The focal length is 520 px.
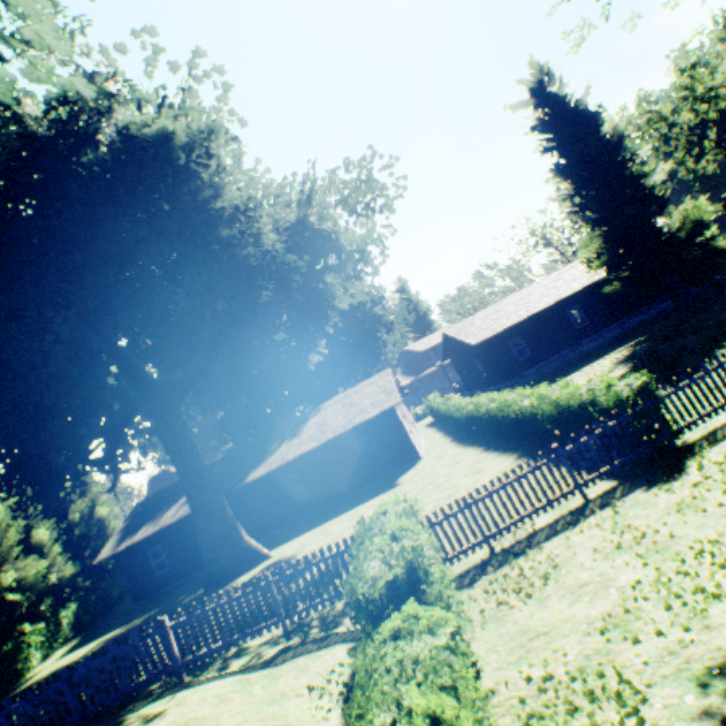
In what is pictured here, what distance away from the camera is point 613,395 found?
13377 millimetres

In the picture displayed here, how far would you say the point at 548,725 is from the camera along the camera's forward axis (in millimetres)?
6702

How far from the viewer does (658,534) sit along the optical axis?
31.5ft

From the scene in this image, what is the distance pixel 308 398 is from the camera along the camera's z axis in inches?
2198

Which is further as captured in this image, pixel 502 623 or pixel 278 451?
pixel 278 451

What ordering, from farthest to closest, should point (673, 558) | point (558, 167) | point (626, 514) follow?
point (558, 167)
point (626, 514)
point (673, 558)

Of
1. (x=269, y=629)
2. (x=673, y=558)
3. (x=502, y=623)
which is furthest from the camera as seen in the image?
(x=269, y=629)

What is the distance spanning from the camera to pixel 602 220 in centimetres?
3647

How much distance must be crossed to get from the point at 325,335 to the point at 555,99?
2485 cm

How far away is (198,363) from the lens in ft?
81.5

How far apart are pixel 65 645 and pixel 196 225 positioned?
2870cm

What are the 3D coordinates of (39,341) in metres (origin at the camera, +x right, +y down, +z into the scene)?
(-13.56, -0.92, 20.92)

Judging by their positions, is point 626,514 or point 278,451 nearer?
point 626,514

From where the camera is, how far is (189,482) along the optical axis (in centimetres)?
2670

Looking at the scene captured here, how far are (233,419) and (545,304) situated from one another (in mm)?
33069

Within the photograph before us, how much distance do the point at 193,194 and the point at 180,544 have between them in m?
22.7

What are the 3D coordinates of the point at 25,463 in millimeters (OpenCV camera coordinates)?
(-17096, 4975, 25805)

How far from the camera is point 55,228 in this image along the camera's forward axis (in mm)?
18230

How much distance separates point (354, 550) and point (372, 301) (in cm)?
4290

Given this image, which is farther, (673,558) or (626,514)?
(626,514)

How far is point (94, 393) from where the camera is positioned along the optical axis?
836 inches

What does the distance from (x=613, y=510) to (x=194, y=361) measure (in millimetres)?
19255

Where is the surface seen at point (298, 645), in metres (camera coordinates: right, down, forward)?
(-1.45, 6.07, 11.86)
